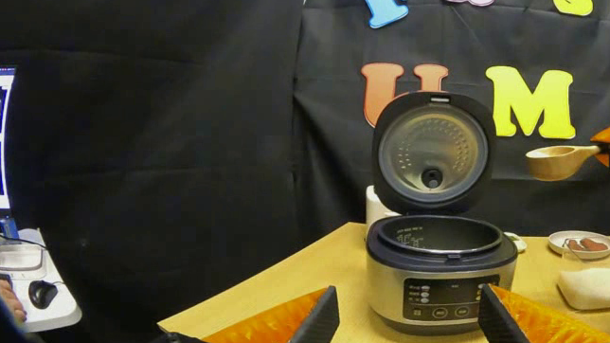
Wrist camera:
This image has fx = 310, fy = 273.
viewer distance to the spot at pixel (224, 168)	37.1 inches.
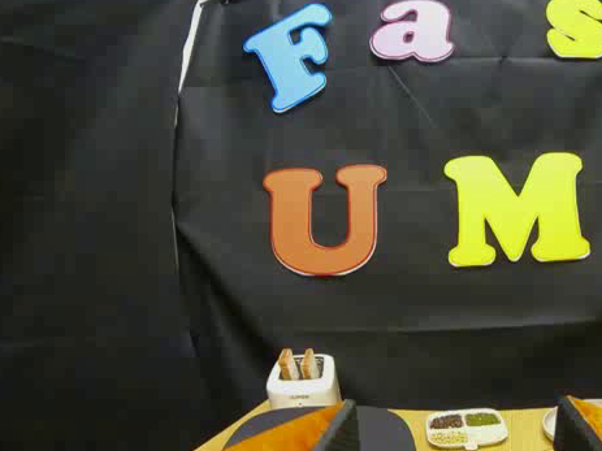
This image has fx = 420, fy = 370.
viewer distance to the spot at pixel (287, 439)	4.7 inches.
